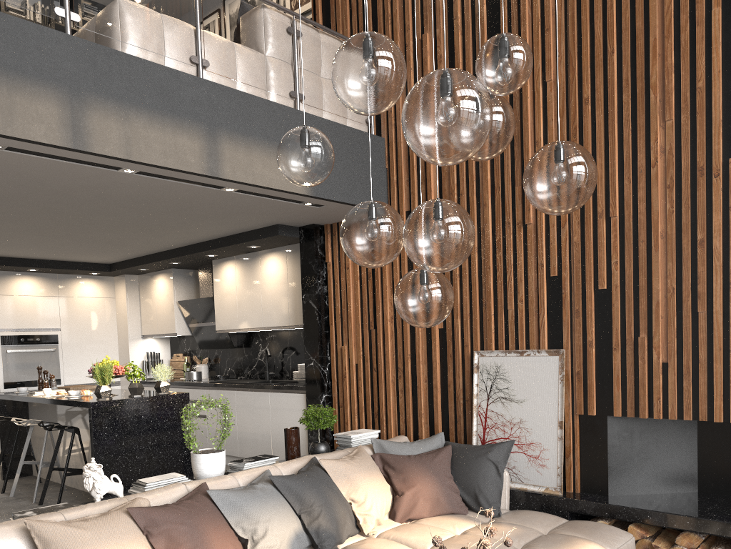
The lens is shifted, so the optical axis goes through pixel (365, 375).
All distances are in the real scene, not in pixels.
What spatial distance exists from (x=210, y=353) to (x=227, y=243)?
7.24 feet

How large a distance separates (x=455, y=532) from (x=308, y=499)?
945 mm

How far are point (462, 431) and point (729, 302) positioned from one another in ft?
6.74

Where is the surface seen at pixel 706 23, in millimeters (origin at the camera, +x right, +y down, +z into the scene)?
(1970, -2034, 3612)

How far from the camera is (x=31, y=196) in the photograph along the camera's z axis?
4.35m

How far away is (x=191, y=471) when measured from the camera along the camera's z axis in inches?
225

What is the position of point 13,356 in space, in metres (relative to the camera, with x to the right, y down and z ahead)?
(-4.21, -0.24, 7.49)

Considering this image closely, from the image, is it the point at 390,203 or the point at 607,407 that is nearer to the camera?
the point at 607,407

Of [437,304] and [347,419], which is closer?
[437,304]

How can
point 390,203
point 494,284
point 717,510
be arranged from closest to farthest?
point 717,510 < point 494,284 < point 390,203

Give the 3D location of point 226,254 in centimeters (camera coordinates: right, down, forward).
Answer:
(-151, -132, 678)

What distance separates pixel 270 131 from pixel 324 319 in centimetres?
191

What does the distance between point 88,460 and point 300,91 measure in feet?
12.3

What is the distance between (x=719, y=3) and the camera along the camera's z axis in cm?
355

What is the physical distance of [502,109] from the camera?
217 cm

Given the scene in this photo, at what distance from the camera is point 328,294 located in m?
5.81

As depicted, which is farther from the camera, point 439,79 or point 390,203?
point 390,203

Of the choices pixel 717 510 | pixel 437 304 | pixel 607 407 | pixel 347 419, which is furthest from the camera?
pixel 347 419

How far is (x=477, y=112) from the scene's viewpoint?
60.6 inches

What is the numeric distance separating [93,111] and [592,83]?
10.1 feet

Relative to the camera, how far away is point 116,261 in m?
7.73

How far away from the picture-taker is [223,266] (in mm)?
7032

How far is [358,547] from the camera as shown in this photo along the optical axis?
3.55m
